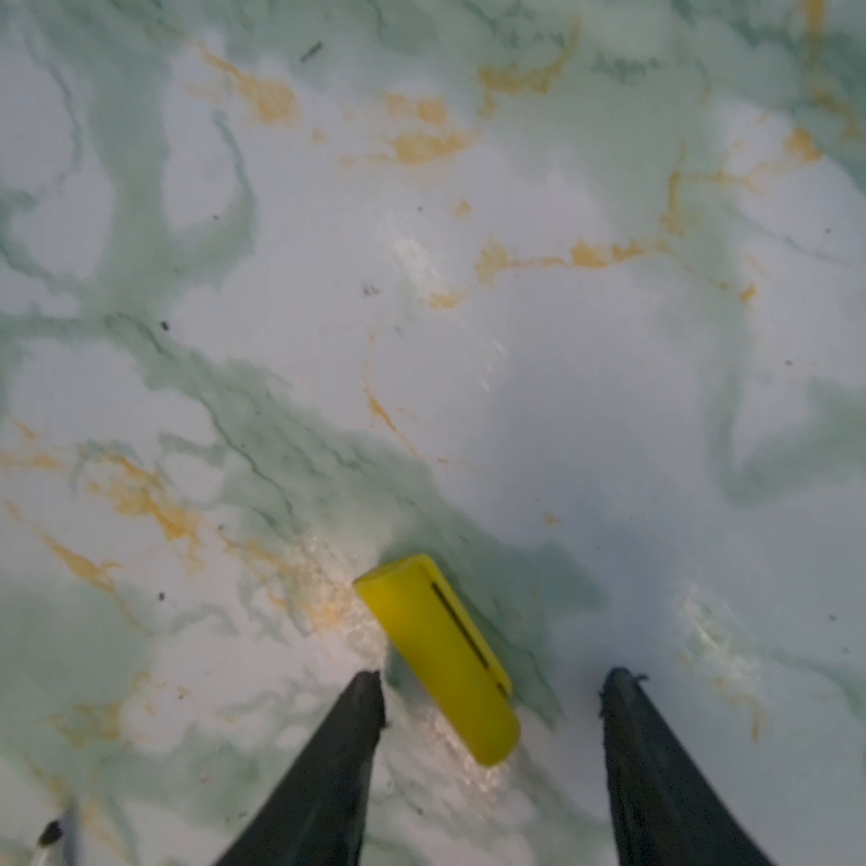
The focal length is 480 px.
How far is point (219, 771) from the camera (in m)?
0.11
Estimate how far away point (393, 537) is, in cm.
10.0
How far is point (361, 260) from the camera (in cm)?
9.5
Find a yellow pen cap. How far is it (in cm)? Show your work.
Position in the image: (443, 655)
Endpoints: (387, 564), (514, 749)
Span in the image = √((514 − 387)² + (749 − 564)²) = 224 px
Actual span ≈ 4.1 cm
Distance = focal length × actual span ÷ span in the image = 480 × 4.1 ÷ 224 = 8.8 cm
